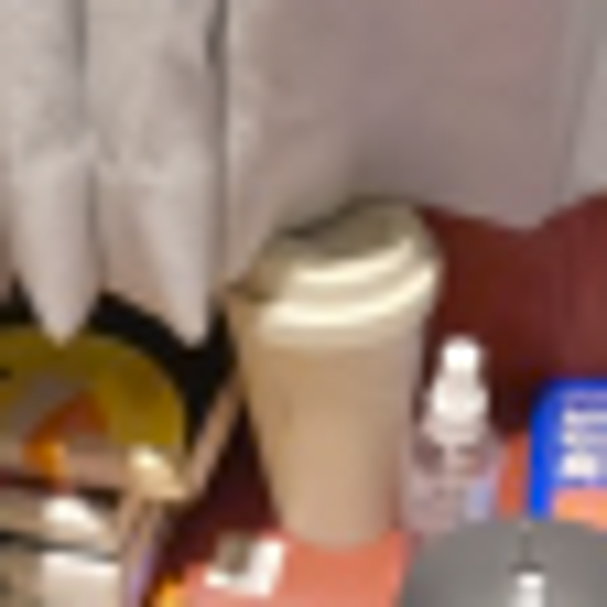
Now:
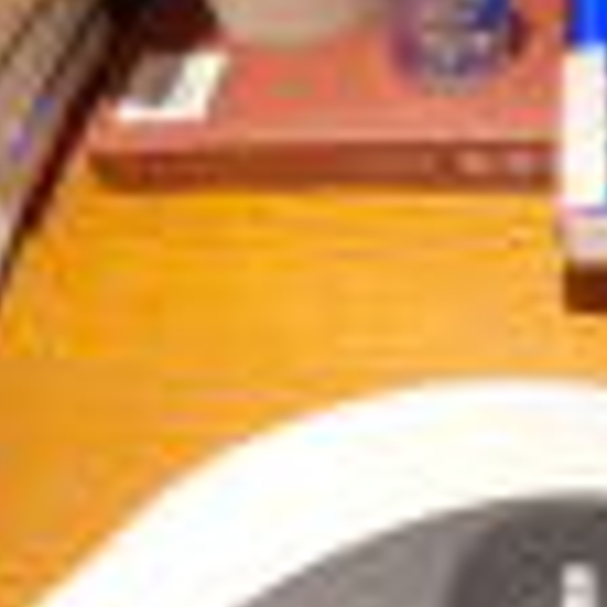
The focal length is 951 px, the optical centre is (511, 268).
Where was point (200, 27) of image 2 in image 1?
[266, 520]
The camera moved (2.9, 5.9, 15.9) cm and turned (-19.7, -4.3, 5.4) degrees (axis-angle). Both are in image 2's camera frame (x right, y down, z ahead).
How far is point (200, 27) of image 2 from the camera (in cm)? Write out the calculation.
Match in image 1: (266, 520)
Lens distortion: too large to triangulate
Depth by eye ≈ 32.3 cm
